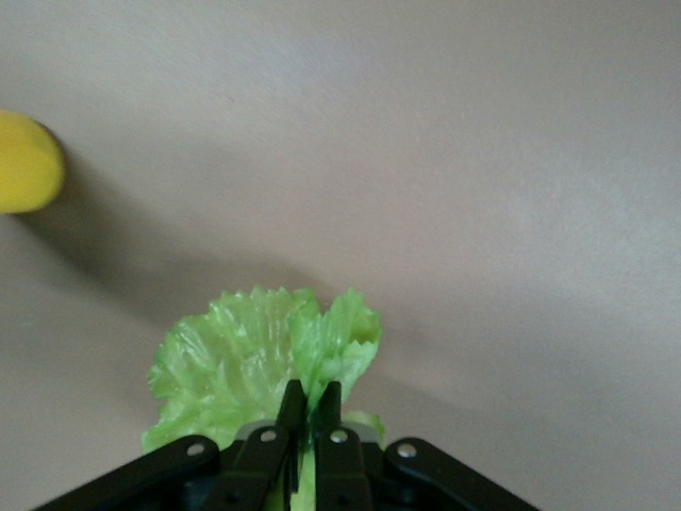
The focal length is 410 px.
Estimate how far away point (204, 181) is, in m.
0.195
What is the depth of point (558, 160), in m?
0.187
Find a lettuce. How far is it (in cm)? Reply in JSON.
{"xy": [228, 361], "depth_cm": 16.6}
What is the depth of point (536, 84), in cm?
18.1
